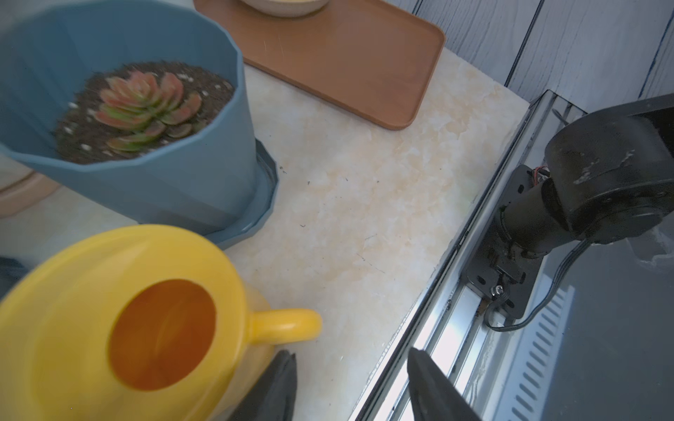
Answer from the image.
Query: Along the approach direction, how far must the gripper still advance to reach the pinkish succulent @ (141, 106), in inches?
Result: I'd say 4.1 inches.
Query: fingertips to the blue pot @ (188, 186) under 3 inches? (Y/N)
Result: N
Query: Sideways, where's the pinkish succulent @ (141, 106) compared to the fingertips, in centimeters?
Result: Probably 13.0 centimeters to the left.
